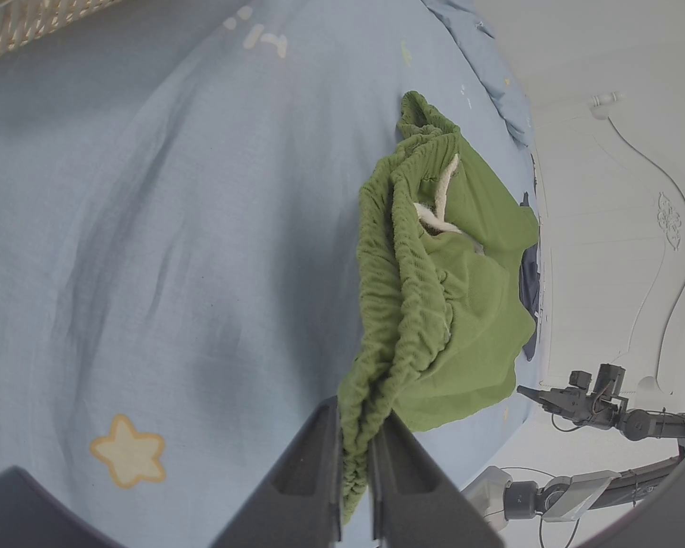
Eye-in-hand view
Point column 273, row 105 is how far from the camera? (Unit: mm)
129 millimeters

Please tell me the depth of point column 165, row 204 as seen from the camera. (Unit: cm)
9 centimeters

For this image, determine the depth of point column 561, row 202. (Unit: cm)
78 centimeters

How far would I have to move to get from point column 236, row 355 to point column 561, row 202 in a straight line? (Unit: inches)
48 inches

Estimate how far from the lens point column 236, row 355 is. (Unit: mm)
113 millimeters

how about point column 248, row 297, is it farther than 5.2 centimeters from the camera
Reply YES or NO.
YES

